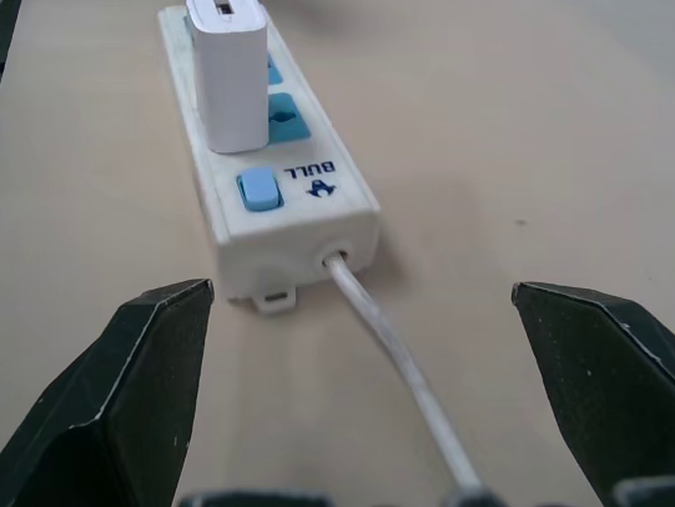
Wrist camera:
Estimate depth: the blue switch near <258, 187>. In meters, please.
Its depth is about 0.164 m.
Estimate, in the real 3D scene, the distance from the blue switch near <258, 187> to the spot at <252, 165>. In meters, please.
About 0.016 m.
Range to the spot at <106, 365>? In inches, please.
The spot at <106, 365> sits about 2.5 in away.
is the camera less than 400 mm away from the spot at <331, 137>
Yes.
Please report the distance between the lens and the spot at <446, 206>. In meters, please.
0.216 m.
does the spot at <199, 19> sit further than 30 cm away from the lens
No.
